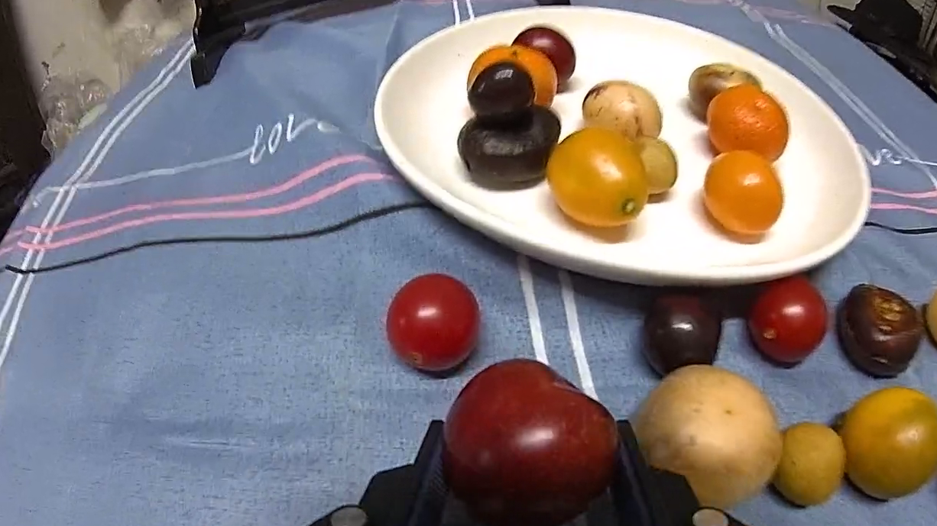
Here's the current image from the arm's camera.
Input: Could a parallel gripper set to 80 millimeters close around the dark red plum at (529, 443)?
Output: Yes
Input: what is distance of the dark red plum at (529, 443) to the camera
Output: Depth: 93 millimeters.
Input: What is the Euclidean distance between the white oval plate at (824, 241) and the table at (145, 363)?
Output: That's roughly 279 millimeters.
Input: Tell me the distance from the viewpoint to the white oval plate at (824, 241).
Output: Somewhere near 159 millimeters.
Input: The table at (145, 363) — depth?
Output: That's 145 millimeters.
